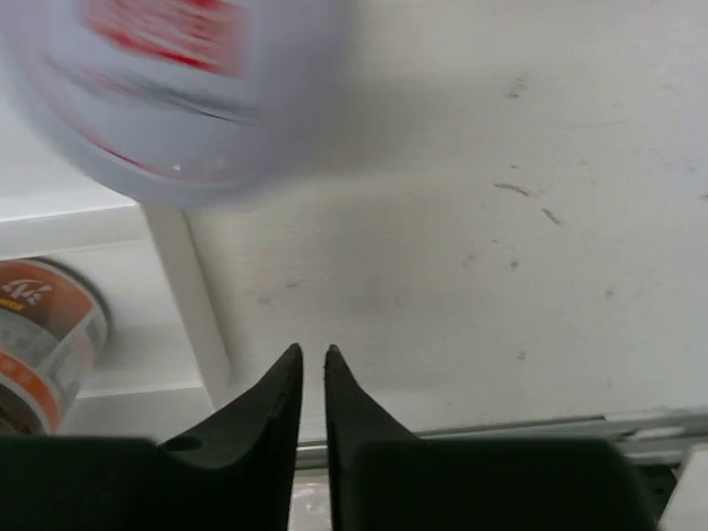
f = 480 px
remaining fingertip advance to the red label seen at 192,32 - 0.09 meters
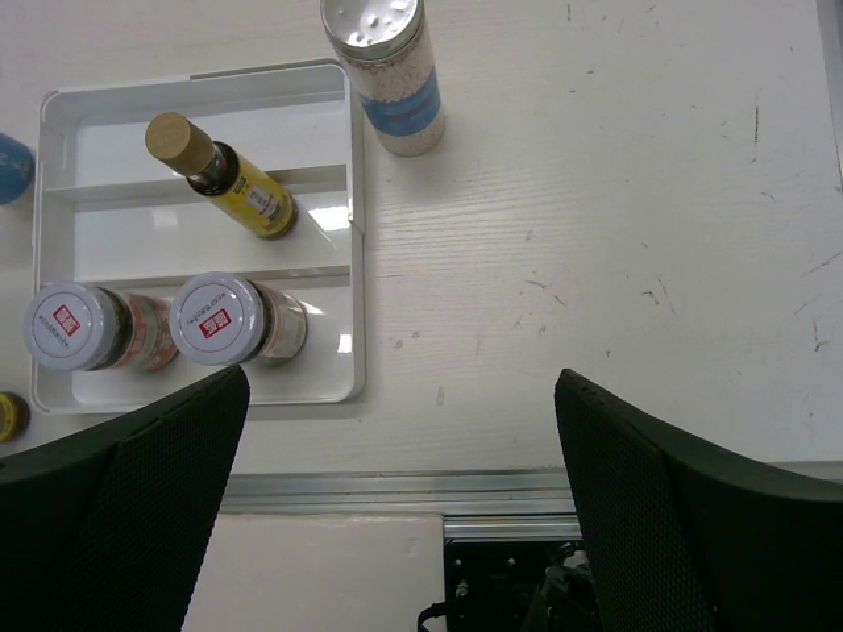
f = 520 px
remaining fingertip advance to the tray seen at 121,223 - 0.27 meters
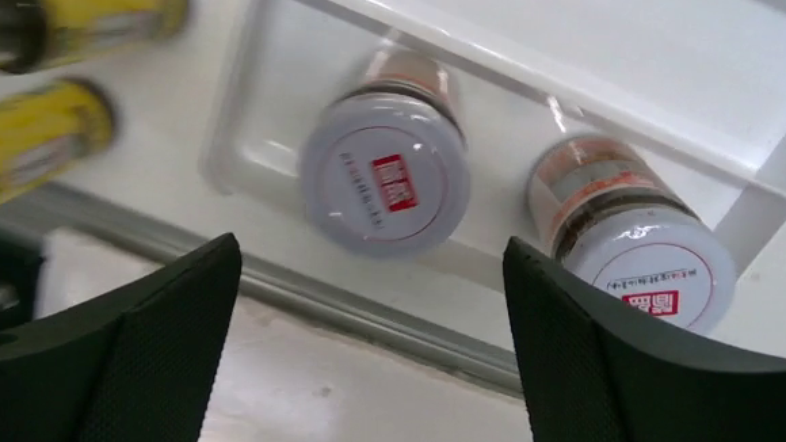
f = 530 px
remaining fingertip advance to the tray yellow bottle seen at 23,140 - 0.08 meters
